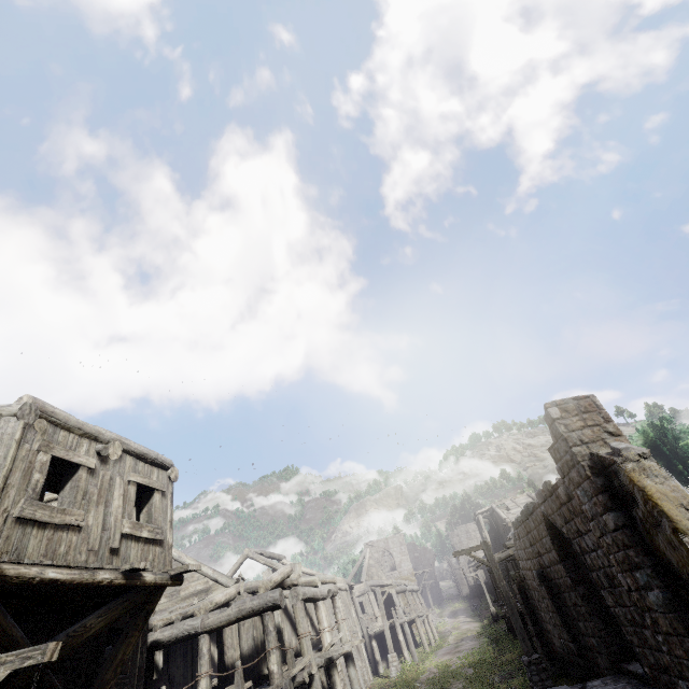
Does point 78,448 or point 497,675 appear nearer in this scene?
point 78,448

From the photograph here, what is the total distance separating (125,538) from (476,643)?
1183 inches

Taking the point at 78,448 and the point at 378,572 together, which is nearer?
the point at 78,448

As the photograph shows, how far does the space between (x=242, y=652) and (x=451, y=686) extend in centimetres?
1010

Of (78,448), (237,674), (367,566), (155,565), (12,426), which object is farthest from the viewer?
(367,566)

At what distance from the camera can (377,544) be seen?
50188mm

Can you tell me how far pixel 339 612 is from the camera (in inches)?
651

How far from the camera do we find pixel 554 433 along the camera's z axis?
29.5 ft

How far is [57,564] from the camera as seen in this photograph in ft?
20.5

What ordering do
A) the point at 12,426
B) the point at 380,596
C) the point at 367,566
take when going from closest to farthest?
the point at 12,426 < the point at 380,596 < the point at 367,566

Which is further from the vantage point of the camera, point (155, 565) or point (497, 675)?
point (497, 675)

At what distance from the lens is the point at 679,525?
6172 mm

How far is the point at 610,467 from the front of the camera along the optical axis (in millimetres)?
7574

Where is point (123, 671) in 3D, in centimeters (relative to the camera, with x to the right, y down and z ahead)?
(-587, 867, 914)

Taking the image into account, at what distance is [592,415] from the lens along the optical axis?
874cm

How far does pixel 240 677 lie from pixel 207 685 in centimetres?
122

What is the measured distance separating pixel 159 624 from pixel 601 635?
14723 millimetres

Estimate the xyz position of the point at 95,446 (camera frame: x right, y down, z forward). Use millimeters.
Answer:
(-5827, 2379, 8055)

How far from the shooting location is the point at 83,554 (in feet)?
22.3

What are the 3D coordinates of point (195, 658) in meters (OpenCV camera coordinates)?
(-5.69, 11.98, 13.15)

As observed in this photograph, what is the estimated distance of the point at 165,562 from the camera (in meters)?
8.77

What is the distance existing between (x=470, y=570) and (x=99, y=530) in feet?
212

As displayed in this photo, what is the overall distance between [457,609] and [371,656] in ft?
123
